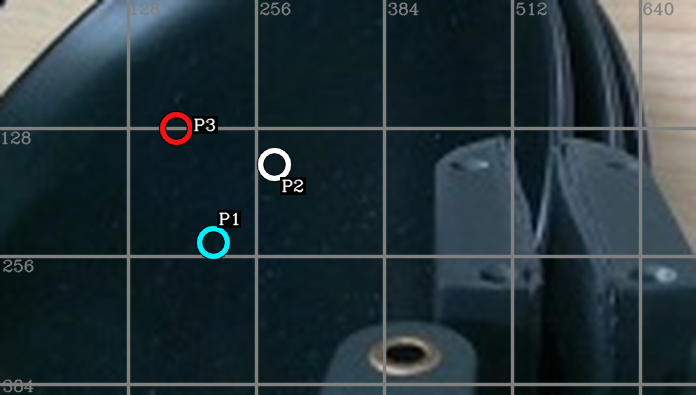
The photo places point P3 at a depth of 24.2 centimetres.
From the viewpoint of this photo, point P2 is 21.4 centimetres away.
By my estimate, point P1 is 21.9 centimetres from the camera.
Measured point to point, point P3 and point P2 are 4.0 centimetres apart.
